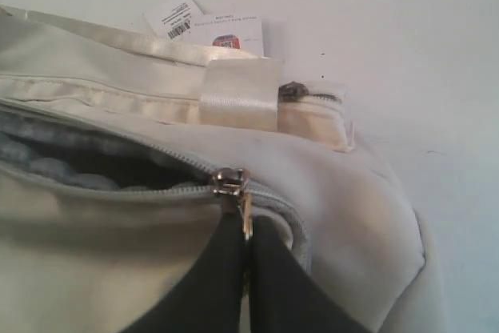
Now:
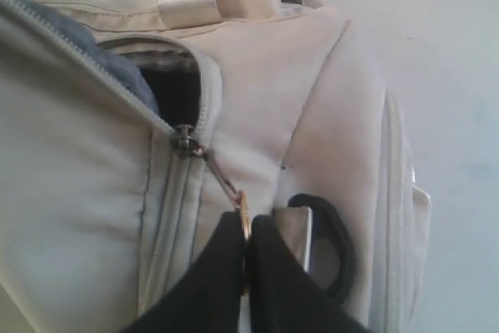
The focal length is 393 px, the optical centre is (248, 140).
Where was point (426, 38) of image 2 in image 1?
[460, 155]
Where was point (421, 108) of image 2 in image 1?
[450, 244]
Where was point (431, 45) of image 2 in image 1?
[465, 164]
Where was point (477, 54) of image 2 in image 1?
out of view
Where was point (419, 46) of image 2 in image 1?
[451, 164]
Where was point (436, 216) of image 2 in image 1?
out of view
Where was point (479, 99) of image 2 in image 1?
out of view
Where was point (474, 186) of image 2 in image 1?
out of view
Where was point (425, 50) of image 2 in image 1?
[458, 169]
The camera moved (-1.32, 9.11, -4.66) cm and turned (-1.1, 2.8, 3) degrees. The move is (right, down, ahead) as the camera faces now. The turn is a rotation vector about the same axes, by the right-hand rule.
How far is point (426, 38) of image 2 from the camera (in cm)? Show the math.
Match in image 1: (460, 155)
Lens distortion: small
With the camera's turn undone = (460, 155) rotated by (1.1, -2.8, -3) degrees = (436, 137)
Disparity in y = 137 - 38 = 99 px
Pixels from centre = 137 - 140 = -3 px
Depth = (focal length * move down - pixels from centre * move ahead) / disparity = (393 * 9.11 - (-3) * (-4.66)) / 99 = (3580.23 - 13.98) / 99 = 3566.25 / 99 = 36.0 cm
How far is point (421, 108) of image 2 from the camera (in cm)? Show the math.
Match in image 1: (450, 244)
Lens distortion: small
With the camera's turn undone = (450, 244) rotated by (1.1, -2.8, -3) degrees = (430, 224)
Disparity in y = 224 - 108 = 116 px
Pixels from centre = 224 - 140 = 84 px
Depth = (focal length * move down - pixels from centre * move ahead) / disparity = (393 * 9.11 - 84 * (-4.66)) / 116 = (3580.23 - (-391.44)) / 116 = 3971.67 / 116 = 34.2 cm
